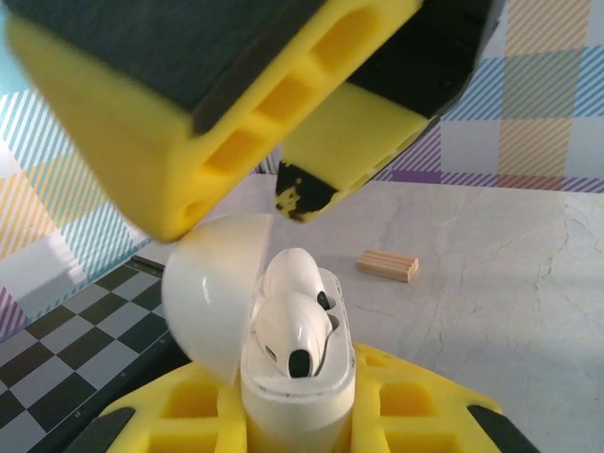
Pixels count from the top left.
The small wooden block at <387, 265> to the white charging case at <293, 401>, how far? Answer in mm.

about 357mm

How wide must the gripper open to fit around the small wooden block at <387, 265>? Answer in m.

about 0.03m

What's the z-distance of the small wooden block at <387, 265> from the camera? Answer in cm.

about 40cm

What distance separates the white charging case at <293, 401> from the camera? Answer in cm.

about 5cm

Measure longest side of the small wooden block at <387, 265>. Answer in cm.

about 6cm

